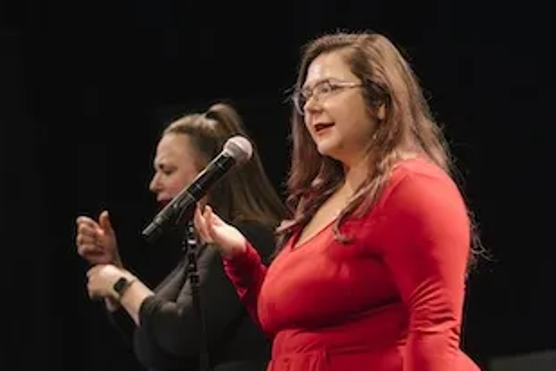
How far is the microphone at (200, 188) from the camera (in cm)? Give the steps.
Edge pixels: (248, 139), (153, 239)
True size across the line of sight ≈ 22.0 cm
Size in pixels = √((248 − 153)² + (239 − 139)²) = 138 px
Focal length ≈ 2960 px
Depth = focal length × true size / size in pixels = 2960 × 22.0 / 138 = 471.9 cm
